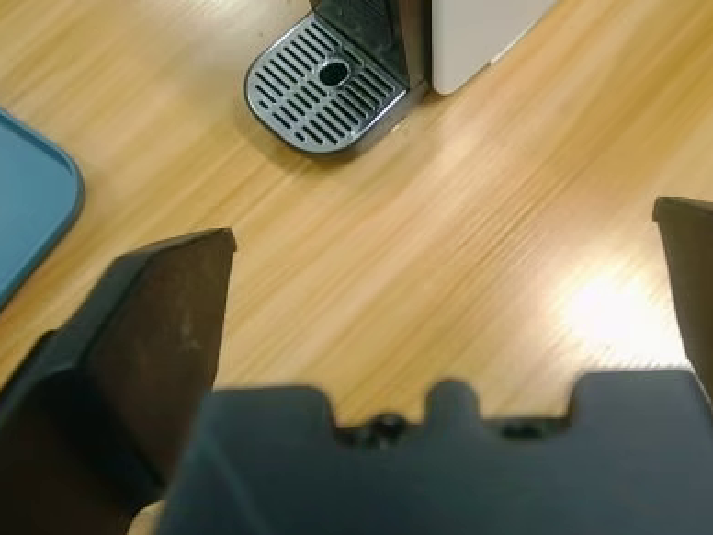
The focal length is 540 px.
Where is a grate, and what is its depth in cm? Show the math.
Pixel: (316, 89)
Edge pixels: (270, 50), (369, 135)
Span in pixels = √((369 - 270)² + (135 - 50)²) = 130 px
True span ≈ 8.3 cm
Depth = focal length · true span / span in pixels = 540 · 8.3 / 130 = 34.5 cm
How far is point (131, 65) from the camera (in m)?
0.356
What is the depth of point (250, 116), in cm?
34.9
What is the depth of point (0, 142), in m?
0.338
